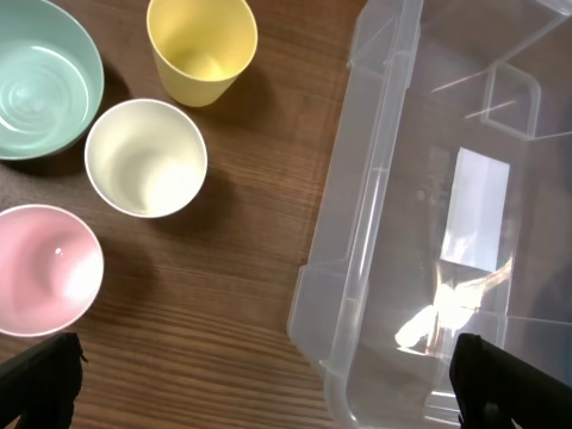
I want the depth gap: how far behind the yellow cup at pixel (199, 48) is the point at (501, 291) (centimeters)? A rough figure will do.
~9 centimetres
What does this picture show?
Four round cups or bowls in mint, yellow, cream and pink sit on a brown wooden surface beside a clear plastic bin, with dark gripper fingers at the bottom edge.
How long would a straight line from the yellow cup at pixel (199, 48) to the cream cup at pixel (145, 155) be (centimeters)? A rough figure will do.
~11 centimetres
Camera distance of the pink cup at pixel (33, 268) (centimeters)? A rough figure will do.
~29 centimetres
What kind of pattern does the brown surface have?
Streaky wood grain
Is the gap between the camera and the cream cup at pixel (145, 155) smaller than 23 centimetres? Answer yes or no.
No
